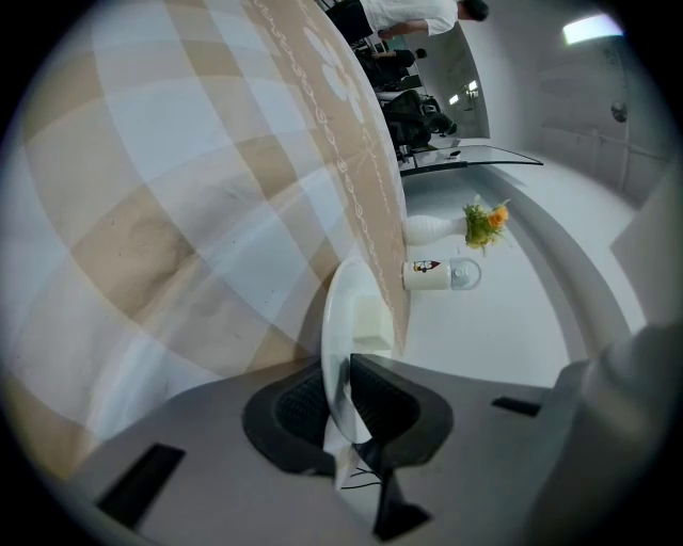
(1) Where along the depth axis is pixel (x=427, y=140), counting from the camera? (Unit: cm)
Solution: Roughly 101.3 centimetres.
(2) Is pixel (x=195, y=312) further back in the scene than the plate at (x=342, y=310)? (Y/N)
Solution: N.
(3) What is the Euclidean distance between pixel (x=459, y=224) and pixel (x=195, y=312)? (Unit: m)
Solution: Roughly 0.570 metres.
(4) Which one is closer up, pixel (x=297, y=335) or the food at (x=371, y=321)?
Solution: Pixel (x=297, y=335).
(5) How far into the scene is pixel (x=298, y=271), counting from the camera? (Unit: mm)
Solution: Roughly 88 millimetres.
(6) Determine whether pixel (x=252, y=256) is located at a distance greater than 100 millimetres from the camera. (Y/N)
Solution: N.
